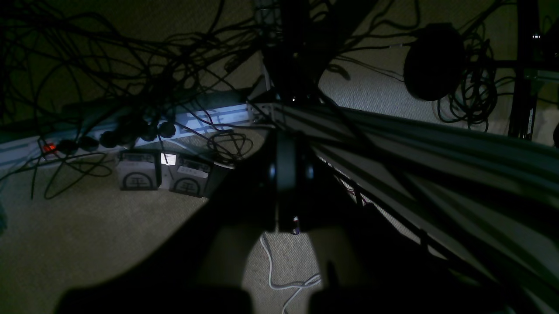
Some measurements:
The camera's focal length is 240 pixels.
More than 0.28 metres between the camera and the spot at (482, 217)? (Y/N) N.
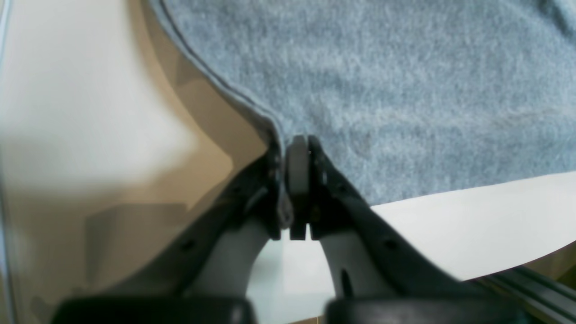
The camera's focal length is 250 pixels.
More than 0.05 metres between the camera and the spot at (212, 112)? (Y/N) Y.
